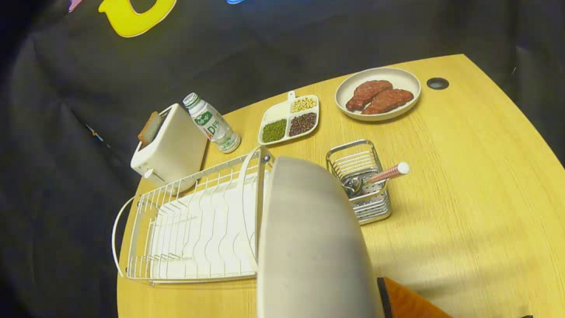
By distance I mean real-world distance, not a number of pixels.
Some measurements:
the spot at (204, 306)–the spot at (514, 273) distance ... 21.2 inches
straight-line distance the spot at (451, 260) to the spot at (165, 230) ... 24.5 inches
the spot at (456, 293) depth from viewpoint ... 8.7 inches
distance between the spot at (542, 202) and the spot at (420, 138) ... 10.2 inches
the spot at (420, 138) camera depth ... 16.5 inches
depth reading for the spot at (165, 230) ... 22.9 inches
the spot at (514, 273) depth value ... 7.5 inches
